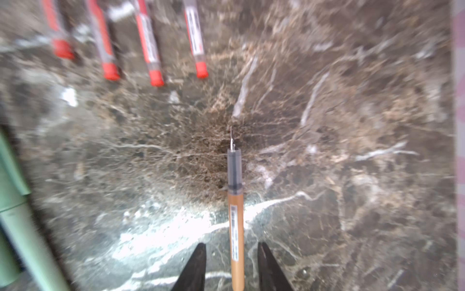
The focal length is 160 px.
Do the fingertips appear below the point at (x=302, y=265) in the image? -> no
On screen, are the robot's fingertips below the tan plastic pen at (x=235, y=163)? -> yes
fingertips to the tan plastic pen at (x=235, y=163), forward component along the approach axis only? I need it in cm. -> 3.9 cm
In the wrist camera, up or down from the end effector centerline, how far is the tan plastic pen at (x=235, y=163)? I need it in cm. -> up 2.4 cm
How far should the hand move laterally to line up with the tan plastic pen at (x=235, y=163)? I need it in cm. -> right 0.4 cm
